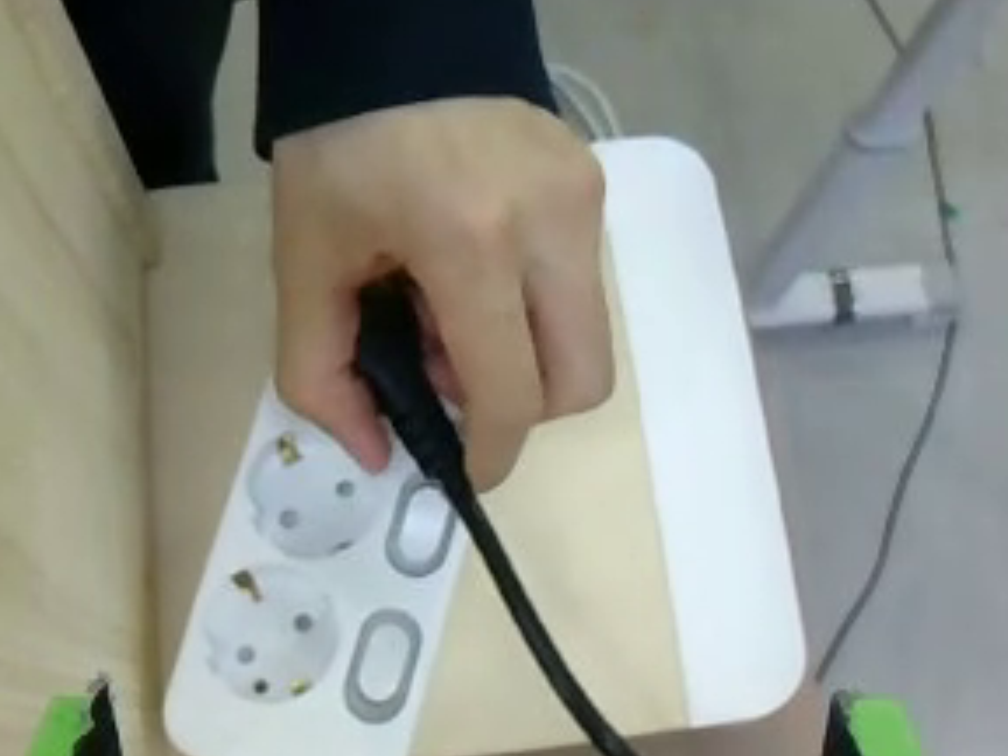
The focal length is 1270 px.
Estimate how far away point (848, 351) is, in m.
1.415
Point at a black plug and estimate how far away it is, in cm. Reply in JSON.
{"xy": [390, 344], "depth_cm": 33.7}
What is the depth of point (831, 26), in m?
1.551
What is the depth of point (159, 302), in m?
0.418
